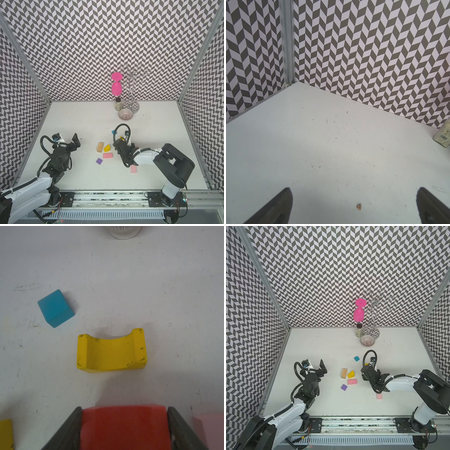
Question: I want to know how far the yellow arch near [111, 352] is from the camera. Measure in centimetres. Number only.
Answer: 11.6

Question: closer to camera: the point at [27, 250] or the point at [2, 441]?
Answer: point at [2, 441]

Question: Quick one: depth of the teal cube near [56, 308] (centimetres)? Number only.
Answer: 14.7

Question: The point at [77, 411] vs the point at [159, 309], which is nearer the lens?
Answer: point at [77, 411]

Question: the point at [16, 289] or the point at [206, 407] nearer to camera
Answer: point at [206, 407]

